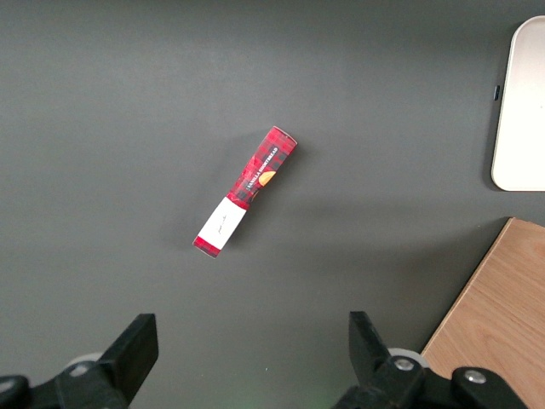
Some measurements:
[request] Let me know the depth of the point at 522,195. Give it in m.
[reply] It's roughly 0.567 meters from the lens.
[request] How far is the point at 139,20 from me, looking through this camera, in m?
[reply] Somewhere near 0.492 meters.
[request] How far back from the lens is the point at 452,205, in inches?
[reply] The point at 452,205 sits about 22.4 inches away.
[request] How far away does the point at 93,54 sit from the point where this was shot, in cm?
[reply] Somewhere near 50.4 centimeters.
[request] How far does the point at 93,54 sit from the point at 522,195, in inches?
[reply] It's about 29.2 inches.
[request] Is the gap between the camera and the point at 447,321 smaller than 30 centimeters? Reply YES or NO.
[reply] NO
